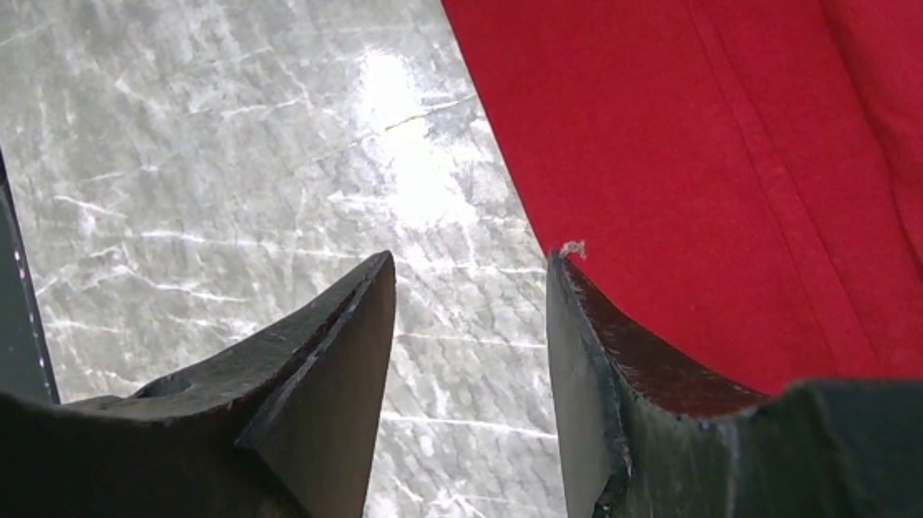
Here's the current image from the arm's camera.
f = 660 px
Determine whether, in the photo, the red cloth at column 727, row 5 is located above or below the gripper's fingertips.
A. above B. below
A. above
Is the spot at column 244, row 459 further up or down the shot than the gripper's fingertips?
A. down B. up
A. down
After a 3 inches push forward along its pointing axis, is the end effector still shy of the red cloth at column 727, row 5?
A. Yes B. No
A. Yes
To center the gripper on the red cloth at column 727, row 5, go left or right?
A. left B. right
B. right
